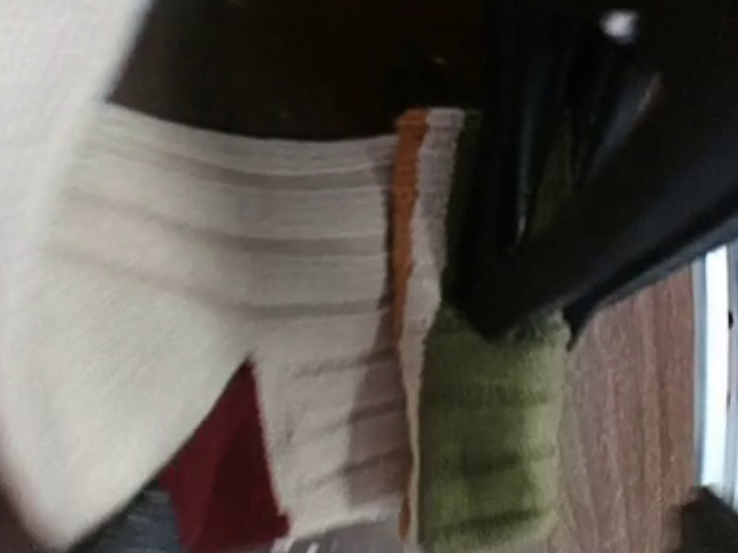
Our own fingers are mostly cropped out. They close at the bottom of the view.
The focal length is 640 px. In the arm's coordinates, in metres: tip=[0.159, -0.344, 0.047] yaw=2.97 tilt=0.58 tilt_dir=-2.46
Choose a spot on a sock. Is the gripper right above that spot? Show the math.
Sock: at (482, 397)
Where the gripper would land: (359, 452)
Error right in the image ≈ 0.016 m
Error up in the image ≈ 0.018 m
Image right, in the arm's axes = (cos(yaw), sin(yaw)) = (cos(2.97), sin(2.97)) = (-0.985, 0.171)
Image up, in the arm's axes = (-sin(yaw), cos(yaw)) = (-0.171, -0.985)
Move = error right × image right + error up × image up = 0.016 × (-0.985, 0.171) + 0.018 × (-0.171, -0.985) = (-0.019, -0.015) m
Target = tip + move = (0.159, -0.344) + (-0.019, -0.015) = (0.140, -0.359) m
Length of the move = √((-0.019)² + (-0.015)²) = 0.024 m
Lined up (within 0.02 m)? 0.024 ≥ 0.02, so no
